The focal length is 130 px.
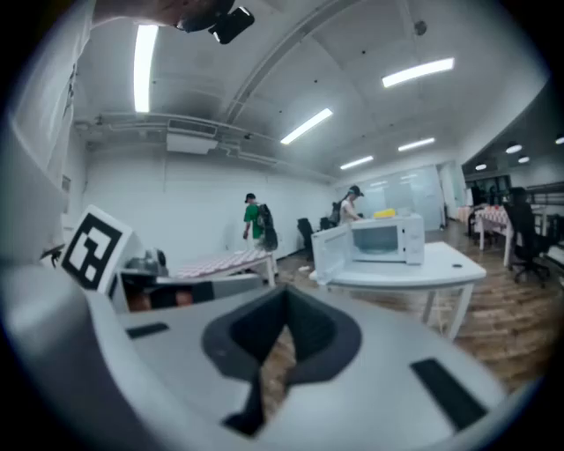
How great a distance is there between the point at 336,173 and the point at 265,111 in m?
4.61

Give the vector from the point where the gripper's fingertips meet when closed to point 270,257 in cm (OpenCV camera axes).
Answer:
(-17.5, 36.7, 140.2)

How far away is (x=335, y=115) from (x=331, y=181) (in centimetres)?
340.7

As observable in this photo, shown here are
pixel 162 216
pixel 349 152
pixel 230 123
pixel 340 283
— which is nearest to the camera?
pixel 340 283

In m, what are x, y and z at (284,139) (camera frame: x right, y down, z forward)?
(-0.032, -1.748, 2.557)

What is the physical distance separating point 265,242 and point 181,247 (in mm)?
1740

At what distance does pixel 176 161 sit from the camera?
230.6cm

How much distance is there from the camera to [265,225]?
2.31 m

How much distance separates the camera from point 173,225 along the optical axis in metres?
2.19

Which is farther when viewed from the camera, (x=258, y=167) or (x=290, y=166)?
(x=290, y=166)

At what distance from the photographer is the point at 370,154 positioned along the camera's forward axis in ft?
15.05

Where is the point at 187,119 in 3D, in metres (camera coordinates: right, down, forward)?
(-1.740, -1.813, 1.668)

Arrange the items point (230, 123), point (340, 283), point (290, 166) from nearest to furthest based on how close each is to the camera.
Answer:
point (340, 283) → point (230, 123) → point (290, 166)

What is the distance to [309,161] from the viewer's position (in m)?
4.85

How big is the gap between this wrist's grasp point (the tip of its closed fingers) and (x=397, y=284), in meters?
0.64

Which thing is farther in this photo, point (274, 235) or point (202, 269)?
point (274, 235)

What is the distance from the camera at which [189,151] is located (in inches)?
89.30

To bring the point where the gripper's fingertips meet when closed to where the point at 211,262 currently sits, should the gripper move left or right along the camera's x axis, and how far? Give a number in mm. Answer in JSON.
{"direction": "left", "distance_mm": 817}

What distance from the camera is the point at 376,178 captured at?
468.8cm

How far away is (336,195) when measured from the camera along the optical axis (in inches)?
246.29

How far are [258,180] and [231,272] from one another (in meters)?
3.00

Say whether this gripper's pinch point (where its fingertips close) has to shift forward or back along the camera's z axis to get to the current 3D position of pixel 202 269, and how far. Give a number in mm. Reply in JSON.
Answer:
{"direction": "forward", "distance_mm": 1018}

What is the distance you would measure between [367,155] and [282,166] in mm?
3637

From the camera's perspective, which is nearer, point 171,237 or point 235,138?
point 171,237

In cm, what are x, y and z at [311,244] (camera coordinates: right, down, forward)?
(69.3, 61.0, 348.4)

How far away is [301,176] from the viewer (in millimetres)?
4867

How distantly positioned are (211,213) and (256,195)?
1.30 m
